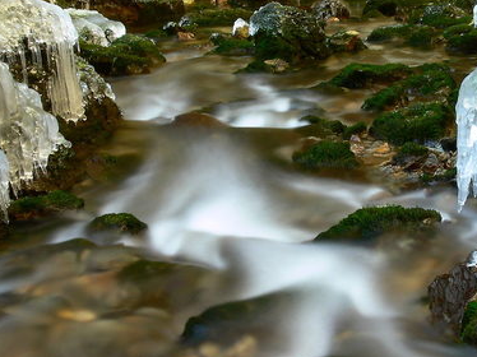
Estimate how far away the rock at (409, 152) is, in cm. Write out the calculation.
Endpoints: (394, 153), (430, 152)
Real size ~ 23.6 cm
Apparent size = sqrt((430 - 394)**2 + (153 - 152)**2) = 36 px
Focal length ~ 770 px
Distance = focal length * real size / apparent size = 770 * 23.6 / 36 = 504.8 cm
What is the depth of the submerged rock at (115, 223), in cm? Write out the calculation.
Endpoints: (91, 221), (147, 226)
Real size ~ 30.4 cm
Apparent size = sqrt((147 - 91)**2 + (226 - 221)**2) = 56 px
Distance = focal length * real size / apparent size = 770 * 30.4 / 56 = 418.0 cm
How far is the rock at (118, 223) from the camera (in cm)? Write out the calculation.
Endpoints: (91, 221), (147, 226)
Real size ~ 30.4 cm
Apparent size = sqrt((147 - 91)**2 + (226 - 221)**2) = 56 px
Distance = focal length * real size / apparent size = 770 * 30.4 / 56 = 418.0 cm
